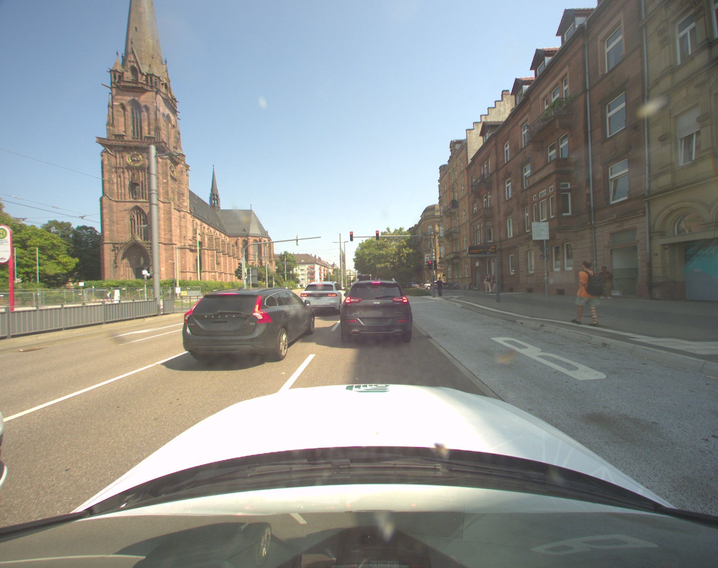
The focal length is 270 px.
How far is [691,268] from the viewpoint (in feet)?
38.8

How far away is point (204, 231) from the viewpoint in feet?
253

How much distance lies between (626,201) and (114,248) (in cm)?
7713

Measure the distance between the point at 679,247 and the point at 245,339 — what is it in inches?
711

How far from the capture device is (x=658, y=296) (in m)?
12.3

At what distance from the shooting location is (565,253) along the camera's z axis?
59.7 ft

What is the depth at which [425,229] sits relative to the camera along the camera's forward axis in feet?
205

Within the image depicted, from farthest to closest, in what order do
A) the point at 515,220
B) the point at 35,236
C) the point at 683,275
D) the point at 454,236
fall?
the point at 35,236 > the point at 454,236 > the point at 515,220 > the point at 683,275

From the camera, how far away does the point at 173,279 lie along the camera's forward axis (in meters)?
47.8

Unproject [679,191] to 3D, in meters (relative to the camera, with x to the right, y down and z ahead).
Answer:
(13.41, -3.79, 11.42)

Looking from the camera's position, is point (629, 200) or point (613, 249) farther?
point (613, 249)

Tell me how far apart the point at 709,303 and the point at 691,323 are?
18.9 ft

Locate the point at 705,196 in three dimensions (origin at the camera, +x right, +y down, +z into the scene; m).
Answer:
(13.46, -3.32, 10.58)

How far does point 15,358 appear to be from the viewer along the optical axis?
6.75 meters

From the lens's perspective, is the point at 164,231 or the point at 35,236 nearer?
the point at 35,236

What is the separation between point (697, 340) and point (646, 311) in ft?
19.6

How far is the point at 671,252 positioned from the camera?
40.0ft

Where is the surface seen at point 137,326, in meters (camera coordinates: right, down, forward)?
(-10.00, 1.91, 11.84)

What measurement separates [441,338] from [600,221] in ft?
48.7

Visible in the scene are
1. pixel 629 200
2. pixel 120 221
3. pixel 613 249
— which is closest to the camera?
pixel 629 200

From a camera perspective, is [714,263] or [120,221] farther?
[120,221]

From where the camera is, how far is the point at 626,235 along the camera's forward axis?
46.3 ft

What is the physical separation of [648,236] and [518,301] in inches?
245
